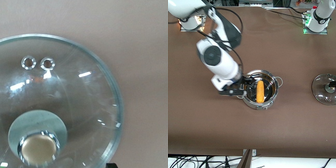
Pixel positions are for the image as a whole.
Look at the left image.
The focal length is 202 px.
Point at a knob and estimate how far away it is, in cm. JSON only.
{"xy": [40, 150], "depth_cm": 21.5}
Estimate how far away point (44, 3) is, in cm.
22.2
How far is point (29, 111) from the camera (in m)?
0.231
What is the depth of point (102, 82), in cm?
26.1
